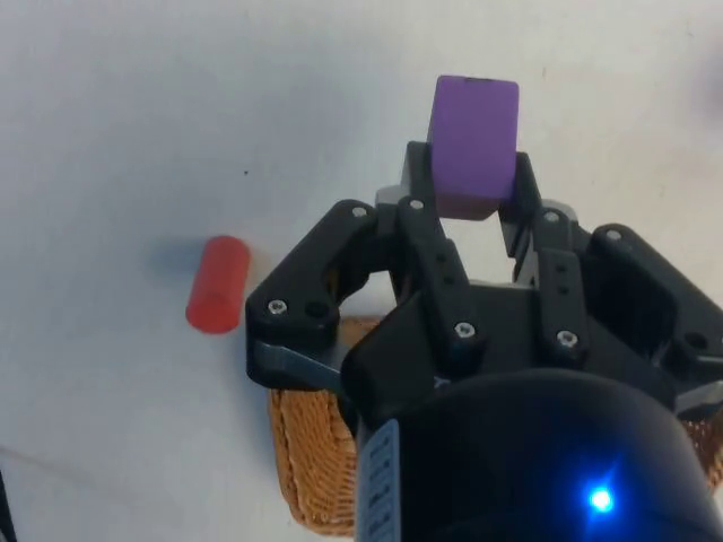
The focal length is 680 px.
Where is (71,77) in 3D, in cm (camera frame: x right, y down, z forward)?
(-14.8, -10.4, 35.2)

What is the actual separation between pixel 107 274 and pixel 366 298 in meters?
0.162

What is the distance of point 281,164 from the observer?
1.251 ft

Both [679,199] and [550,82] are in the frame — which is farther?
[679,199]

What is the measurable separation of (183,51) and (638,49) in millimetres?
225

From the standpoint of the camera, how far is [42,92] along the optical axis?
1.169 feet

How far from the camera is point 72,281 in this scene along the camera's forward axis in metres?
0.434

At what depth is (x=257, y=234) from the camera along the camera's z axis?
1.349 feet

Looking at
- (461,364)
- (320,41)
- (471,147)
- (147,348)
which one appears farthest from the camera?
(147,348)

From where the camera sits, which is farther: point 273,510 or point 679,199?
point 273,510

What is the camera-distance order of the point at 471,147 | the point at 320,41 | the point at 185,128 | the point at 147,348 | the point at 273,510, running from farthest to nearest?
1. the point at 273,510
2. the point at 147,348
3. the point at 185,128
4. the point at 320,41
5. the point at 471,147

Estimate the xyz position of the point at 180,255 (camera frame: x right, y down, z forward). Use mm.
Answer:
(-112, -17, 421)

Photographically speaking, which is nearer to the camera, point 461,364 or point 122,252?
point 461,364

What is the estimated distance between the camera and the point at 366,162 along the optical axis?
380 mm

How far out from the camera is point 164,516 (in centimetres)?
59.4

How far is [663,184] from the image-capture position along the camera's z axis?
0.390 meters

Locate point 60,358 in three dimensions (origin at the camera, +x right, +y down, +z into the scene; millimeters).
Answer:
(-208, 52, 476)

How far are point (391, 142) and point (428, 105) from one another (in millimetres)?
28

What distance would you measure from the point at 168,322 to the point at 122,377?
0.067 m

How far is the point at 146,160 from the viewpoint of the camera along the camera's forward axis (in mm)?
381

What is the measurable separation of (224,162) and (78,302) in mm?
146

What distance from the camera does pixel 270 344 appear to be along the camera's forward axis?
15.3 centimetres

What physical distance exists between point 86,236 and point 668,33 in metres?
0.336
